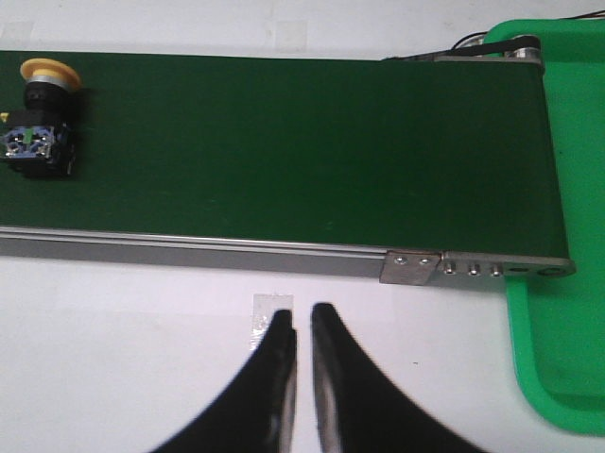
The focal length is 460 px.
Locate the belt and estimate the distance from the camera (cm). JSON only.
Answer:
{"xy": [285, 142], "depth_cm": 32.8}

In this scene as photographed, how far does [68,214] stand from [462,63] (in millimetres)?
298

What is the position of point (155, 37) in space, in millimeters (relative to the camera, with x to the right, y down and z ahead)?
(-141, -175, 460)

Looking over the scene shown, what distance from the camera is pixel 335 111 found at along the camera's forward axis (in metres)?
0.335

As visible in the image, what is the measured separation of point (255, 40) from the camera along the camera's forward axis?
45.2cm

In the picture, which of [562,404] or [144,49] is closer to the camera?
[562,404]

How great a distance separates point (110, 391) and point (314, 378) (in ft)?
0.946

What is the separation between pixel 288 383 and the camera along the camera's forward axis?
0.266 feet

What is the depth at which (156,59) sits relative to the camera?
360 mm

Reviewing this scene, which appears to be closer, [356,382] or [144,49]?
[356,382]

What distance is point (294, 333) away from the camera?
0.315 feet

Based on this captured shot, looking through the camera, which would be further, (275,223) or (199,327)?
(199,327)

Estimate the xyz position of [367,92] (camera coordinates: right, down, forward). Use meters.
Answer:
(0.049, -0.090, 0.340)

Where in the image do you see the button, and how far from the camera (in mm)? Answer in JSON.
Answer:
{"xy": [39, 133], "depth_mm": 311}

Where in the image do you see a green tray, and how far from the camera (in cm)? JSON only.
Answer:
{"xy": [567, 311], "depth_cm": 33.8}

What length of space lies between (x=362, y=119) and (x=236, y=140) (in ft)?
0.297

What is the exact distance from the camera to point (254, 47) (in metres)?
0.449

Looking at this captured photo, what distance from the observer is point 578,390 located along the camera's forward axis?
1.047 feet

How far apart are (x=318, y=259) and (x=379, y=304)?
5.7 cm

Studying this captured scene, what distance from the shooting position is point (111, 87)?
0.353 meters
